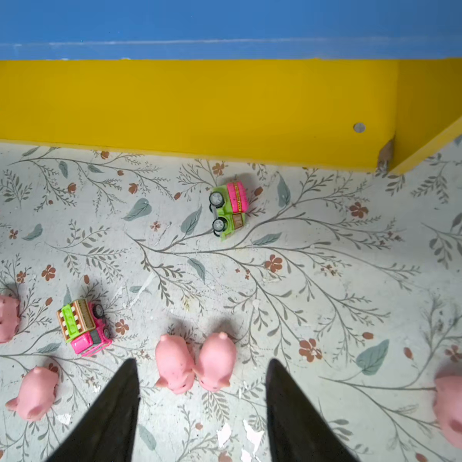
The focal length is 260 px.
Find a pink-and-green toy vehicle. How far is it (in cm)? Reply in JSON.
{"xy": [229, 203], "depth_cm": 23.8}
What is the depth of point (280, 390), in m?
0.080
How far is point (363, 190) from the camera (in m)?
0.242
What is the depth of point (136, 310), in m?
0.263
